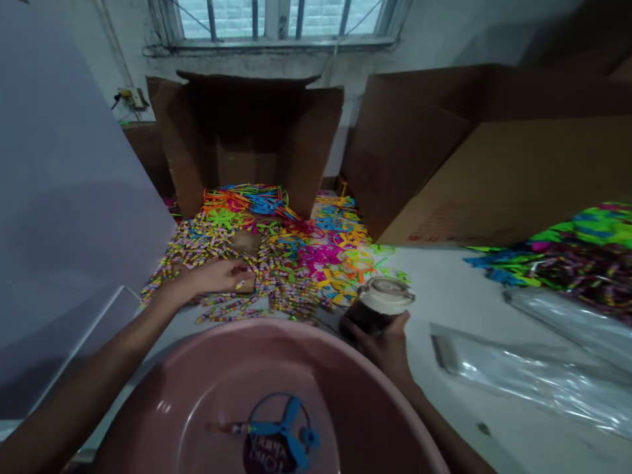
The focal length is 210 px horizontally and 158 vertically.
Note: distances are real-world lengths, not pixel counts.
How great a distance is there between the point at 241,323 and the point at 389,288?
0.237 m

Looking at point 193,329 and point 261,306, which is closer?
point 193,329

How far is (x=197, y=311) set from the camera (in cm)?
41.7

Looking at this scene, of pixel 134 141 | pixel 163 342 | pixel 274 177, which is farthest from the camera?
pixel 274 177

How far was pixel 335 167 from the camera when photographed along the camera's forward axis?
1169 mm

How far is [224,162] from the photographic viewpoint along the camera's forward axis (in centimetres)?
95.7

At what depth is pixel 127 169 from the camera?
1.238 feet

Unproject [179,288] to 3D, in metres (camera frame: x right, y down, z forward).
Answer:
(-0.174, 0.090, 0.235)

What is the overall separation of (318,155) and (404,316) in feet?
1.912

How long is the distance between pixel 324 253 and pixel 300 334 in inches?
14.52

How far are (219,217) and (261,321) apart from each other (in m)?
0.508

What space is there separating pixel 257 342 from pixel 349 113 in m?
1.191

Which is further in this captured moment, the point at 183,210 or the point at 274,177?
the point at 274,177

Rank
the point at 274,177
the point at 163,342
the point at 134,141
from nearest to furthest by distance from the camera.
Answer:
the point at 163,342
the point at 134,141
the point at 274,177

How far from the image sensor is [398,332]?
37.8 cm

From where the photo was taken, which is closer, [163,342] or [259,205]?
[163,342]

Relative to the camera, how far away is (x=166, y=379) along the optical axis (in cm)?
23.7

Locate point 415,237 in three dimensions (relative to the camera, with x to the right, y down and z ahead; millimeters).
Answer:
(292, 3, 755)

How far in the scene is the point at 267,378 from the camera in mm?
325

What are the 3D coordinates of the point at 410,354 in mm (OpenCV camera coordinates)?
(175, 303, 475)

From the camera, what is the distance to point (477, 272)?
0.753m

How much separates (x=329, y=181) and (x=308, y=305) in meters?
1.039

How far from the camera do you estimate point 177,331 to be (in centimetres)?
36.6
